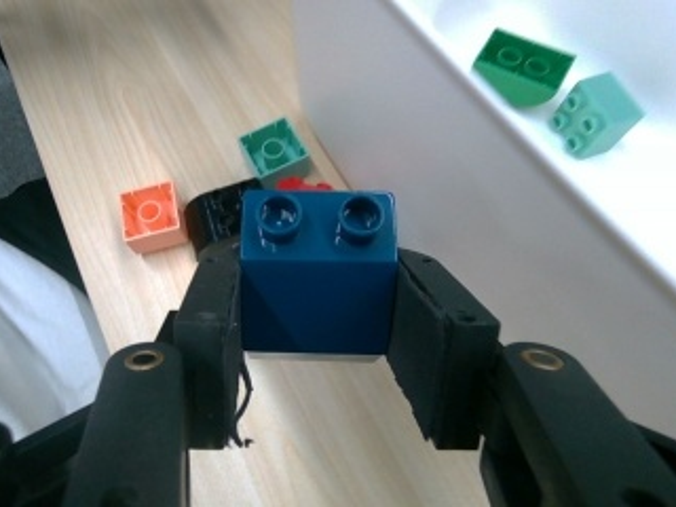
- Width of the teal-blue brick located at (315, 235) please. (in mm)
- roughly 32 mm
